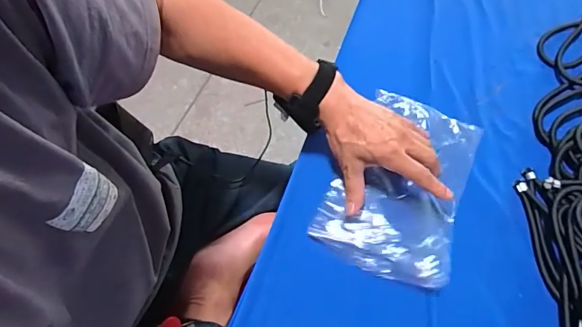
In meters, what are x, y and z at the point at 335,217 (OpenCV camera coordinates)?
(0.052, 0.063, 0.471)

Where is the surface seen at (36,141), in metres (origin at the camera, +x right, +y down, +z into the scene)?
(-0.151, -0.013, 0.241)

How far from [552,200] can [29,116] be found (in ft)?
1.78

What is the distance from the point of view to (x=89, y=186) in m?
0.30

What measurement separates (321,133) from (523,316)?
308 millimetres

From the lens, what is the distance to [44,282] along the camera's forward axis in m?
0.29

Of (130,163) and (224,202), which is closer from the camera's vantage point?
(130,163)

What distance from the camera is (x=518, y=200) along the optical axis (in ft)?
1.65

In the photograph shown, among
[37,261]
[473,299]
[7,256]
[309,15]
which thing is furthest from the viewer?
[309,15]

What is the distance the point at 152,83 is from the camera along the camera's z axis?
144.8 cm

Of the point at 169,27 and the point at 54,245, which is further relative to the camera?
the point at 169,27

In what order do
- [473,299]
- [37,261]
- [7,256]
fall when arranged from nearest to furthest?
[7,256]
[37,261]
[473,299]

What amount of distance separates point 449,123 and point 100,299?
18.31 inches

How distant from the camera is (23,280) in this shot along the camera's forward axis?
0.878 ft

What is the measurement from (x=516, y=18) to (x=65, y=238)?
27.94 inches

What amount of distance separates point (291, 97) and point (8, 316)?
31.1 centimetres

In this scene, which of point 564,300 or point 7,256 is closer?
point 7,256

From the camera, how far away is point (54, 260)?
30.6cm

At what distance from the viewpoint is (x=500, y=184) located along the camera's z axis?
51.3 centimetres

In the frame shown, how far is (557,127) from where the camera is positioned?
1.838ft

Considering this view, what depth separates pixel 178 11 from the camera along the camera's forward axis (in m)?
0.41

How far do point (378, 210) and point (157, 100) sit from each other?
1126 mm

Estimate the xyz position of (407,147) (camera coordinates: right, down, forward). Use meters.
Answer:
(0.129, -0.017, 0.449)
